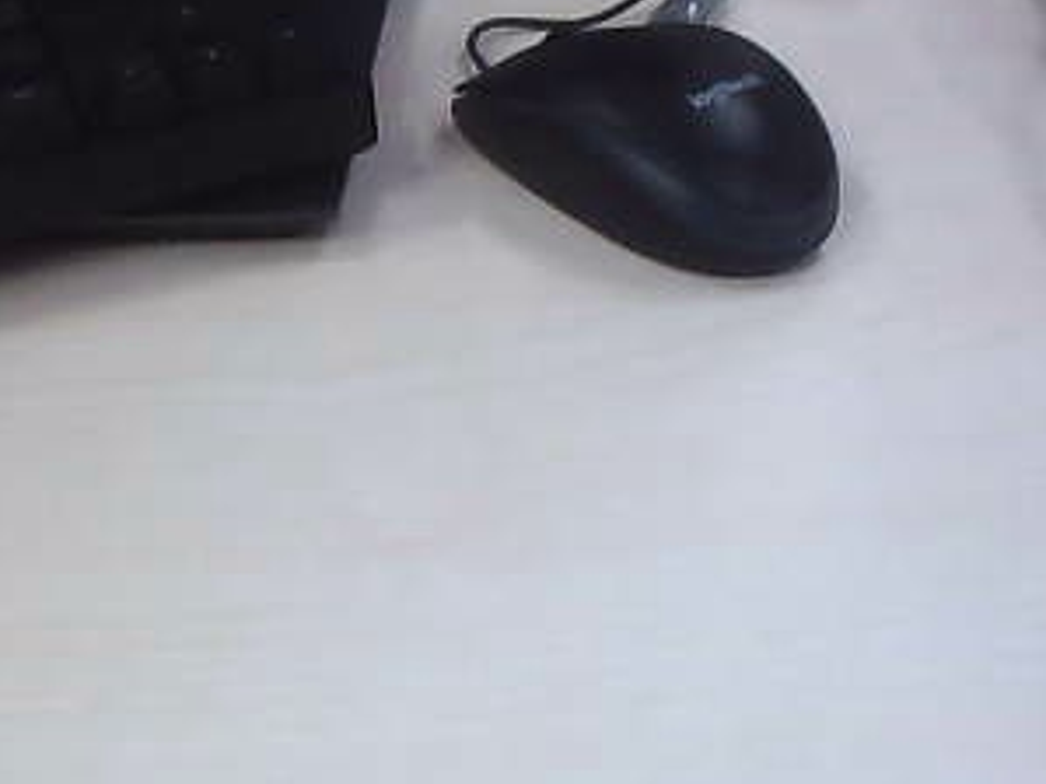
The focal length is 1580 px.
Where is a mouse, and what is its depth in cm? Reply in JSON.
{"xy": [652, 145], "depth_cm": 36.1}
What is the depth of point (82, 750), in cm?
26.8
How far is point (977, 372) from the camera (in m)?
0.335
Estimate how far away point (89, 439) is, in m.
0.332
